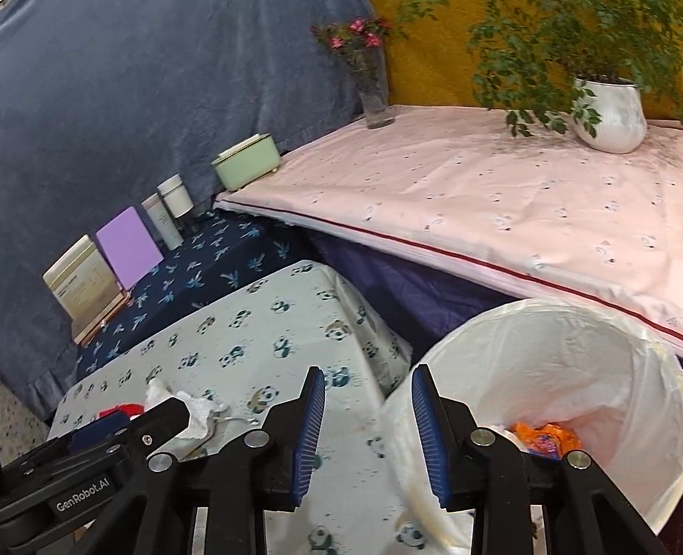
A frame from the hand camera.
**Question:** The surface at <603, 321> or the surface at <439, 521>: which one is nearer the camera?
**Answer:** The surface at <439, 521>.

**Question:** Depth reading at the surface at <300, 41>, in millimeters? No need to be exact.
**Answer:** 907mm.

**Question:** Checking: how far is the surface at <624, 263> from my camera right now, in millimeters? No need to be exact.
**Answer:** 227mm.

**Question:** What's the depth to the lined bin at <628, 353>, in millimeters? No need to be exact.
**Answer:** 201mm.

